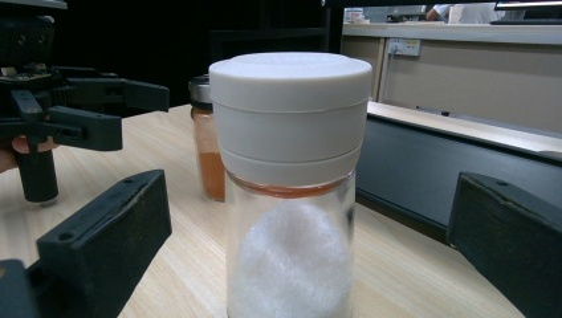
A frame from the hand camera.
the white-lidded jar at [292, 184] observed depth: 10.0 cm
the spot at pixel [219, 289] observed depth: 20.1 cm
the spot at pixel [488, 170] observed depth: 31.7 cm
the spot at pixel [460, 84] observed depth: 146.2 cm
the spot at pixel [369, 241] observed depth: 23.9 cm
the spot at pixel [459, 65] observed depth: 143.6 cm
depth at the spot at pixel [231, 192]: 11.6 cm
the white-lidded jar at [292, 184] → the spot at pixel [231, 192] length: 2.9 cm
